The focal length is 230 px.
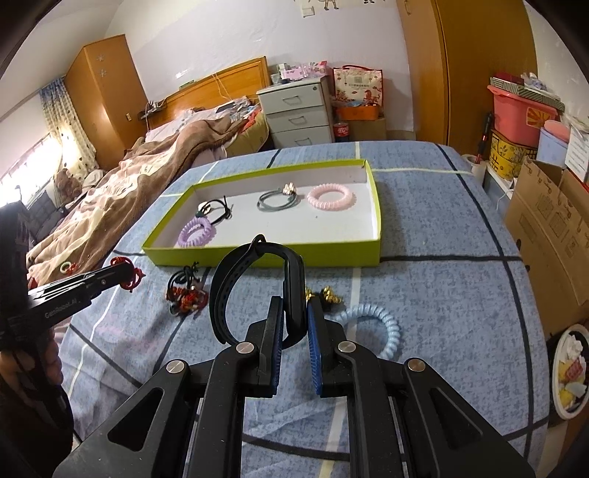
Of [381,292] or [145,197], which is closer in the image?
[381,292]

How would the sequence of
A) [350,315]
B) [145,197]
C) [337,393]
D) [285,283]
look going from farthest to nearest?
[145,197]
[350,315]
[285,283]
[337,393]

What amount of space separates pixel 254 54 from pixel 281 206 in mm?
1795

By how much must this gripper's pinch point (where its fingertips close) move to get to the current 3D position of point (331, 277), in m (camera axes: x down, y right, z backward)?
(-0.010, 0.033, -0.065)

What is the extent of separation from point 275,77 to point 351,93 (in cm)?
58.7

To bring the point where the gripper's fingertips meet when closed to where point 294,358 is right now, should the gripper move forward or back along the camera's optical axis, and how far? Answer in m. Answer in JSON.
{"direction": "forward", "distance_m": 0.021}

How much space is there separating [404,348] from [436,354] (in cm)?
2.5

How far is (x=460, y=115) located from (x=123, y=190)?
5.252 feet

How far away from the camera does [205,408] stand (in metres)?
0.045

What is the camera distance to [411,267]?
0.583 feet

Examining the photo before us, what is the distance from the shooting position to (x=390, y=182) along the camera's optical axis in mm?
274

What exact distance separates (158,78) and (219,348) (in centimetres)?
259.2

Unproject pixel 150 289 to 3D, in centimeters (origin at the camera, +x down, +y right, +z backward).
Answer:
(5.2, -17.5, -23.6)

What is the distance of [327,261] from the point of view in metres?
0.194

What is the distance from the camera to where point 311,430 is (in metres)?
0.109

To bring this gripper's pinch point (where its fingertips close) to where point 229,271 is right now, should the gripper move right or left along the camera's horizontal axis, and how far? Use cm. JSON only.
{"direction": "left", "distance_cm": 3.9}

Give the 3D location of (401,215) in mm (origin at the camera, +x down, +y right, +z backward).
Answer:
(-35, 118, -226)

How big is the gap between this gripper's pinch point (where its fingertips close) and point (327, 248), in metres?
0.068

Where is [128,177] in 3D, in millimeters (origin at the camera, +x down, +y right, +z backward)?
(-399, -943, -1001)

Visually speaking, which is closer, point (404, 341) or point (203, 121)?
point (404, 341)

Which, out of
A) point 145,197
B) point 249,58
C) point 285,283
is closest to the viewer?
point 285,283

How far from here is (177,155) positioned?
0.763 meters

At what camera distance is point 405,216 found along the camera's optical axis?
0.224 metres

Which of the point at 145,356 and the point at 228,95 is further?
the point at 228,95

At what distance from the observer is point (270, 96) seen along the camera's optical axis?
1131 millimetres

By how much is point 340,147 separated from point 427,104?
1.053 metres

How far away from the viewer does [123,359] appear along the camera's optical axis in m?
0.166
